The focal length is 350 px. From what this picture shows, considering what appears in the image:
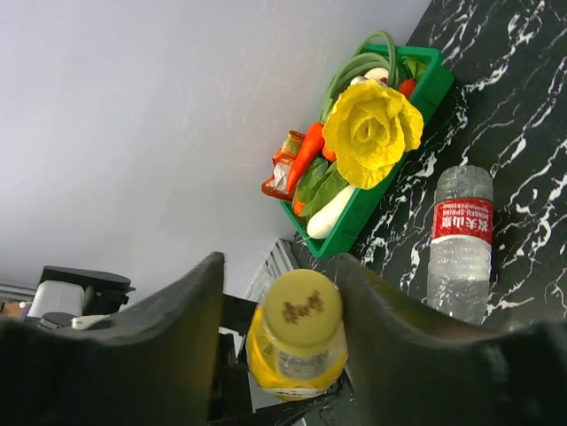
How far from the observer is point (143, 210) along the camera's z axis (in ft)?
2.450

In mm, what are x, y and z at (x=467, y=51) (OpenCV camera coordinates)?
(278, -253, 528)

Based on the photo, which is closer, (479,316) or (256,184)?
(479,316)

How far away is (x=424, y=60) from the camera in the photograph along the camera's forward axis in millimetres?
528

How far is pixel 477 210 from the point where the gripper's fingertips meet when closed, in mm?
323

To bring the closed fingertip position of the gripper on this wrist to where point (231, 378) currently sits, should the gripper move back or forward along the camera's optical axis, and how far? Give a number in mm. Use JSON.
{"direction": "forward", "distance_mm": 111}

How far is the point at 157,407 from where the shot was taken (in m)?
0.072

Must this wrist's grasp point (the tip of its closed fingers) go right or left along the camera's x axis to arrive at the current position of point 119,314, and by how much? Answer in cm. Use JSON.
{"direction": "left", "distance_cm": 4.0}

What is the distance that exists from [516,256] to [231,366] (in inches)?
12.81

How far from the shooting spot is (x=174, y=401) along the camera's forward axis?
8.1cm

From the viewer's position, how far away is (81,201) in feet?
2.301

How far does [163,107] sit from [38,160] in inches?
9.92

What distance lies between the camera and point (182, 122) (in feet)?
2.223

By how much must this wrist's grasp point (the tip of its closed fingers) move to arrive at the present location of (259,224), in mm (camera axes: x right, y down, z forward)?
(-66, -2, 693)

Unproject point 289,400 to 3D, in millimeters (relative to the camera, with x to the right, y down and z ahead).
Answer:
(2, 136, 255)

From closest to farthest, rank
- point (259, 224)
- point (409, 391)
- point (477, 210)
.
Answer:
point (409, 391), point (477, 210), point (259, 224)

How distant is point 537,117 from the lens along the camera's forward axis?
1.330ft

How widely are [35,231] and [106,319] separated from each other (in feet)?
2.574

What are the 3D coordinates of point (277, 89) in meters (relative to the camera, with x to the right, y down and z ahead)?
(-0.019, -0.255, 0.694)

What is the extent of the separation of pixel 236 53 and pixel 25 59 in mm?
347

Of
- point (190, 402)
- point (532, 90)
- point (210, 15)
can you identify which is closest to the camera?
point (190, 402)

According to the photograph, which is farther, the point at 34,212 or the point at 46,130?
the point at 34,212

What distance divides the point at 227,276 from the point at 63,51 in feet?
1.902

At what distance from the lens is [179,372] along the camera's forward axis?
3.34 inches

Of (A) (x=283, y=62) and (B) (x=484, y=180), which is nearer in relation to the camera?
(B) (x=484, y=180)

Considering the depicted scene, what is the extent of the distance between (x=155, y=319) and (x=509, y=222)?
1.407ft

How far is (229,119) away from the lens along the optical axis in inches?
27.52
